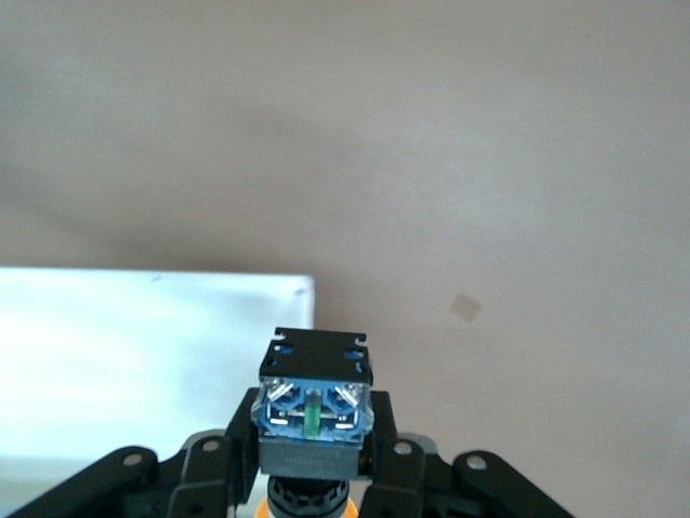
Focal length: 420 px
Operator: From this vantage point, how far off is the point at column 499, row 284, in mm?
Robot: Around 461 millimetres.
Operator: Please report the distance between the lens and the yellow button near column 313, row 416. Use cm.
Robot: Around 13.6 centimetres.
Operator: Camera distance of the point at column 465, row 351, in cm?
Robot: Around 47.1 centimetres.
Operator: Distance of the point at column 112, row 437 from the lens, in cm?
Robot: Around 32.8 centimetres.
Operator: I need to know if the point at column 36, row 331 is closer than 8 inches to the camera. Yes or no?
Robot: No.
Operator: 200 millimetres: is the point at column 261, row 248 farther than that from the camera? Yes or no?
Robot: Yes.
